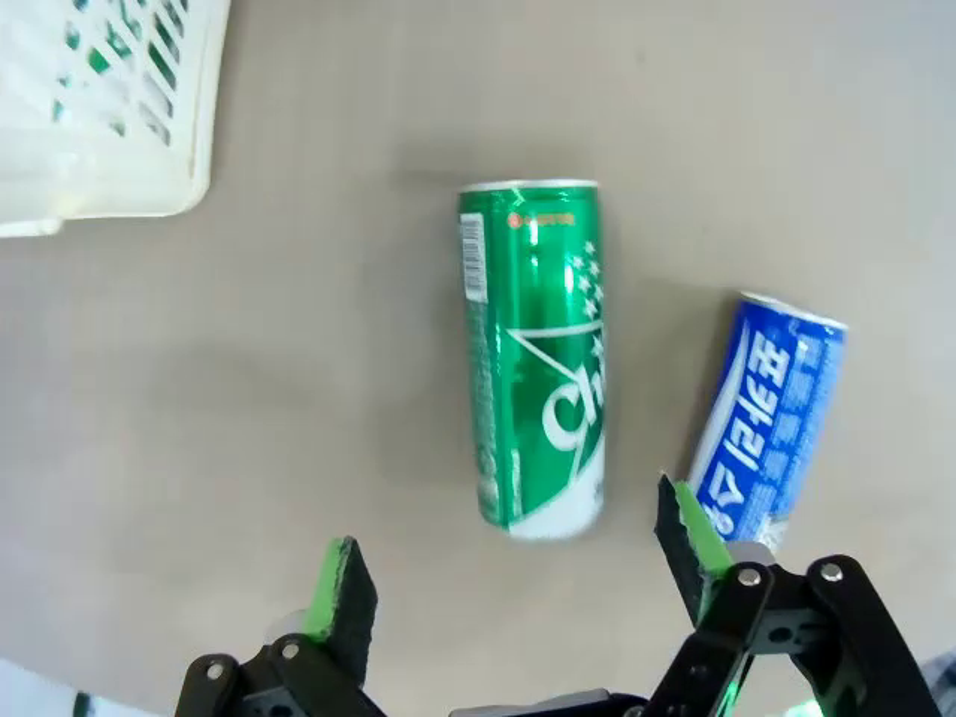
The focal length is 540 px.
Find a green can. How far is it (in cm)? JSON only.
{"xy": [532, 268], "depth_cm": 17.3}
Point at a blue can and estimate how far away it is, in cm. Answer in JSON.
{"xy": [784, 351], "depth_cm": 19.1}
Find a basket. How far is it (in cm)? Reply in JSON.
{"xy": [108, 81], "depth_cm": 12.2}
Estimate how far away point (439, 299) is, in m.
0.22
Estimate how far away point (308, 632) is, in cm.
10.3
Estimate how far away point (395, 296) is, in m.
0.22
